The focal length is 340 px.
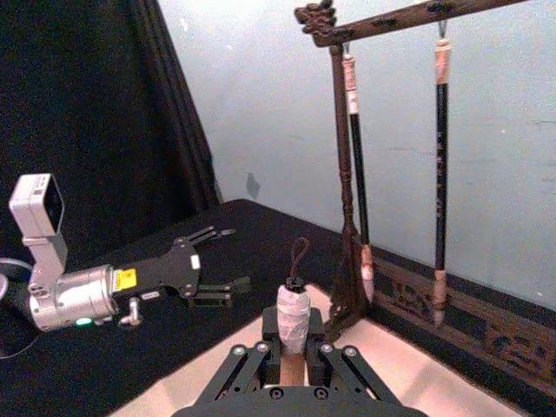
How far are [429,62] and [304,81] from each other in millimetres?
226

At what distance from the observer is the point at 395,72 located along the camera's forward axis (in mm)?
441

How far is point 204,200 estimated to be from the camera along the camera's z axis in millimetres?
1024

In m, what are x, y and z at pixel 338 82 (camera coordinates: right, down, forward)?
(0.058, -0.117, 0.316)

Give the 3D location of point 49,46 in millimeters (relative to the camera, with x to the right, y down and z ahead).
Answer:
(-502, -360, 750)

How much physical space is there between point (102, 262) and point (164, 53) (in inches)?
21.41

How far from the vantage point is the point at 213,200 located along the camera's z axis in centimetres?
104.1

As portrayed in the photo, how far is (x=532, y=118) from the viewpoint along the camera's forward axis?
34.4cm

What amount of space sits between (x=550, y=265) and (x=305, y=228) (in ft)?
1.342

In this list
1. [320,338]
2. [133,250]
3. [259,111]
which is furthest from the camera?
[133,250]

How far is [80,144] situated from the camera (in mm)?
826

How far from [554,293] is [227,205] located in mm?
707

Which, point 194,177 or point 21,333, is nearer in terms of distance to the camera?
point 21,333

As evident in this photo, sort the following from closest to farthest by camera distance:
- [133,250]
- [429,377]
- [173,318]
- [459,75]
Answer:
[429,377] → [459,75] → [173,318] → [133,250]

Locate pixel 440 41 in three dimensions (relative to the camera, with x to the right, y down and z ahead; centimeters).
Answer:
(10.8, -11.0, 22.3)

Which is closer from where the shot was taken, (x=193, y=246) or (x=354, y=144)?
(x=354, y=144)

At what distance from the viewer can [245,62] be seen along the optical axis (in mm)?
684

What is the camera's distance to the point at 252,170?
33.30 inches

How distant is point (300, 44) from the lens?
55.2cm

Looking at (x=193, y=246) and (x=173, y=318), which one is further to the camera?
(x=173, y=318)

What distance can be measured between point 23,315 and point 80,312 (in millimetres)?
53

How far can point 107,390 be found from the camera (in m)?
0.421

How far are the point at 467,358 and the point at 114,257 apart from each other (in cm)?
70.8
